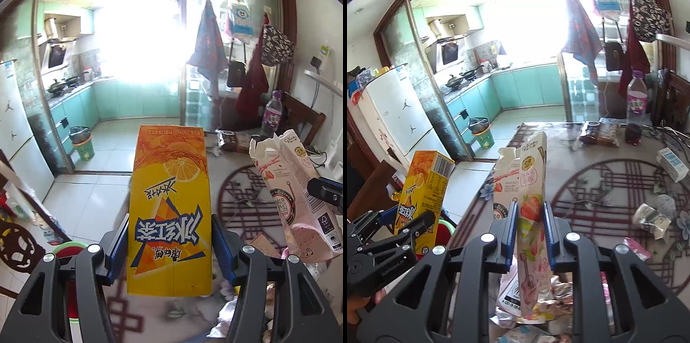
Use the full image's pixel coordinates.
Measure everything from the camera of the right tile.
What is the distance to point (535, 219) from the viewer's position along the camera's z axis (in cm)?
11.6

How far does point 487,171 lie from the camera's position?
178.9cm

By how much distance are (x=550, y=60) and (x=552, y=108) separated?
0.79m

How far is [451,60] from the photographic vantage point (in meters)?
2.06

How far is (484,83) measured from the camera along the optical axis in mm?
2359

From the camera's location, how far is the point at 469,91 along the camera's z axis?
209.5 centimetres

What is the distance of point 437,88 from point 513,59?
1837 mm

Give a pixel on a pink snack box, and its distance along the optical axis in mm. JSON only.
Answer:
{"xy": [531, 224], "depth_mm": 115}

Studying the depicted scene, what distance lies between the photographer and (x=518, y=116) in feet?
8.48

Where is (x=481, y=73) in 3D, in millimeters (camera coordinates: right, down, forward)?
(-743, -1881, 2681)

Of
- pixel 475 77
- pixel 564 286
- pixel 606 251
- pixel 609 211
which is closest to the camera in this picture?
pixel 606 251

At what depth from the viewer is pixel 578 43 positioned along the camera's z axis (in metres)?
0.67

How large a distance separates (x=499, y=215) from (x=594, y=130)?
1.583 ft

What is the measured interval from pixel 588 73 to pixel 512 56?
232.1 centimetres

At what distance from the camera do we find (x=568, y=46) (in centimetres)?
72.7

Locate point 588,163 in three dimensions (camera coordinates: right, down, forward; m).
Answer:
(0.211, -0.023, 0.455)

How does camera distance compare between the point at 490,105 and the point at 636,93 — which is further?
the point at 490,105

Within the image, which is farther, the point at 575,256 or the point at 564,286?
the point at 564,286
